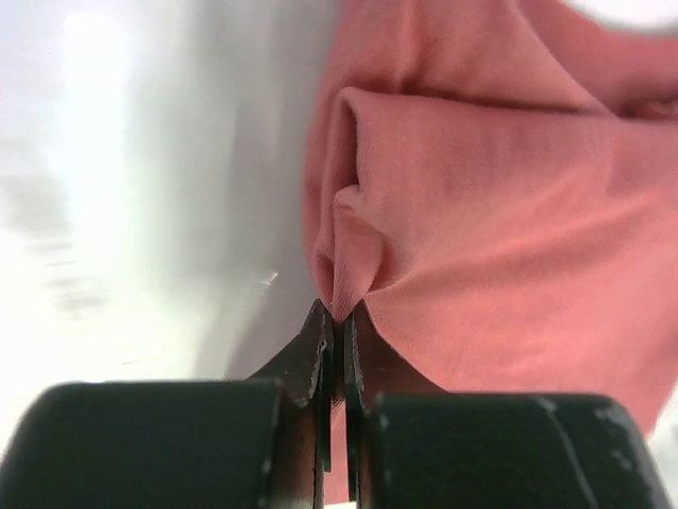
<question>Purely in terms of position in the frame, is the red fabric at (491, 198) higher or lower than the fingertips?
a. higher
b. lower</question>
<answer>a</answer>
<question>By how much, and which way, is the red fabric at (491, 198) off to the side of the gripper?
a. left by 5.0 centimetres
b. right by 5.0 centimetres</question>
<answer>b</answer>
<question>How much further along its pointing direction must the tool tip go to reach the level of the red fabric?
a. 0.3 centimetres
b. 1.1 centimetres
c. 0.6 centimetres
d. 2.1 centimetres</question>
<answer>d</answer>
